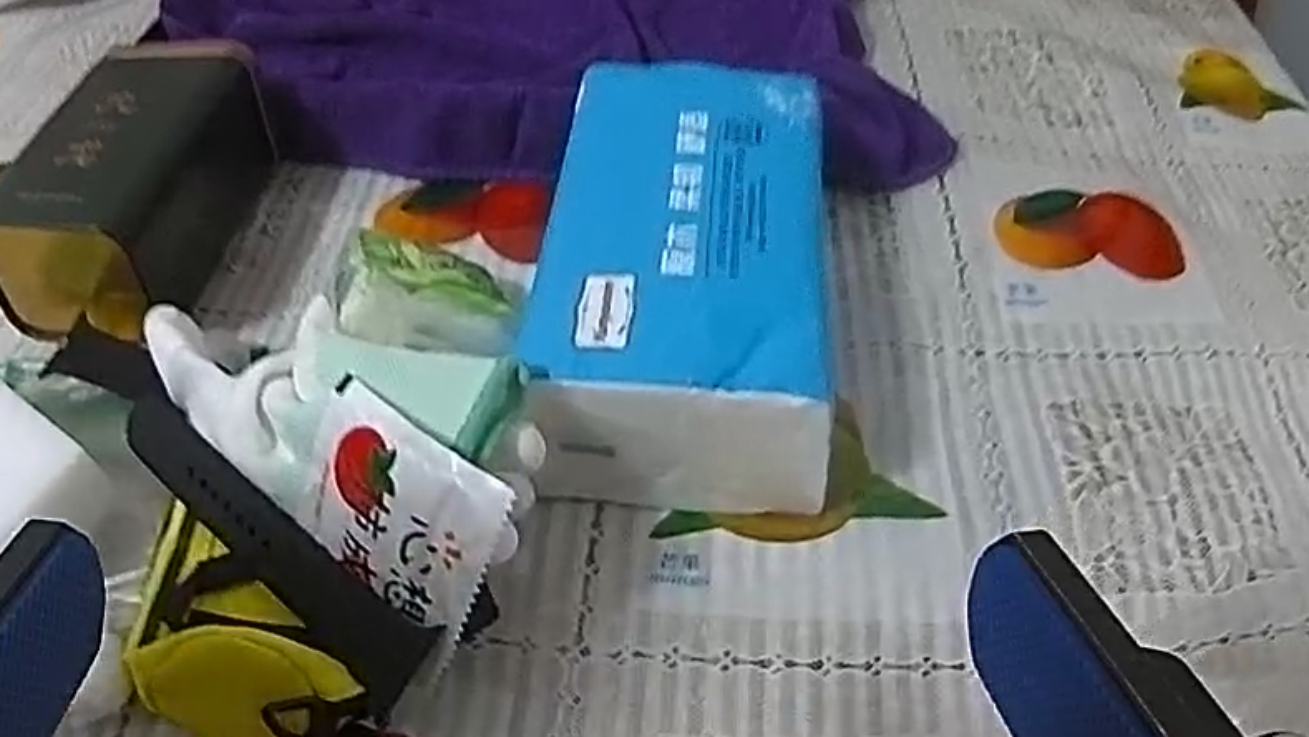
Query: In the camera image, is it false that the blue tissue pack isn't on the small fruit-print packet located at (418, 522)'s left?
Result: no
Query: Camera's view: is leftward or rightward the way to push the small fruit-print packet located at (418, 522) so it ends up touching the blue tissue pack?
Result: rightward
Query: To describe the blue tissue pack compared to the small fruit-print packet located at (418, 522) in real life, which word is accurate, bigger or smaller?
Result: bigger
